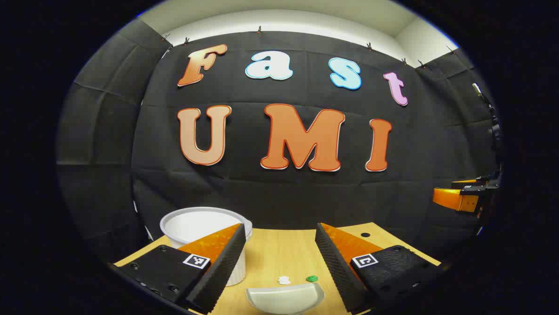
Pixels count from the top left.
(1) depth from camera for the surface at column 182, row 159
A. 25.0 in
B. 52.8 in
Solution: A
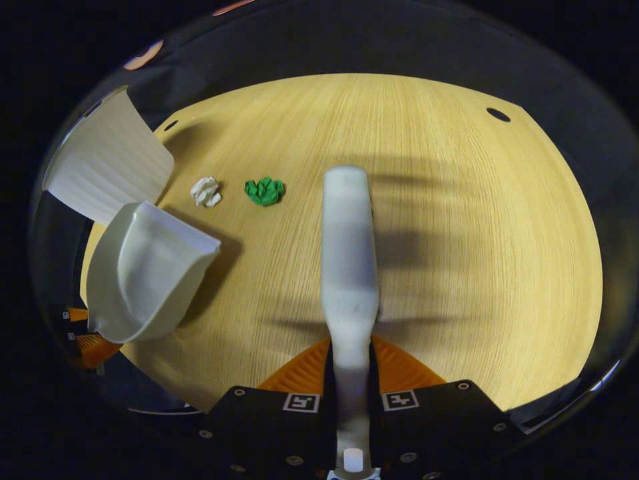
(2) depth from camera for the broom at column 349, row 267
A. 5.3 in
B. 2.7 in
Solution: A
